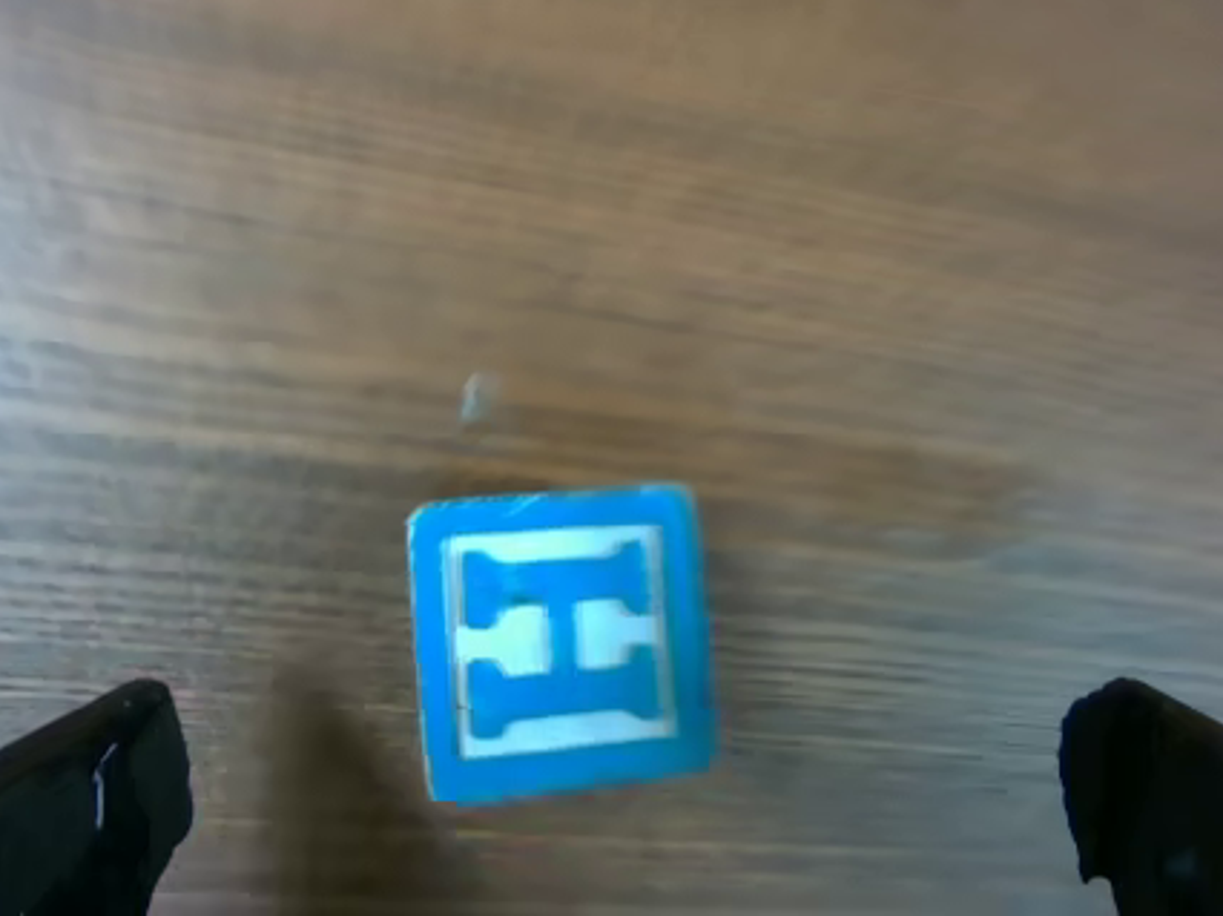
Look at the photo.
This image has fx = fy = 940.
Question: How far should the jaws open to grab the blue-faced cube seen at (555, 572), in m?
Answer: around 0.031m

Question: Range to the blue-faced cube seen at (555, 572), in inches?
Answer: around 3.9in

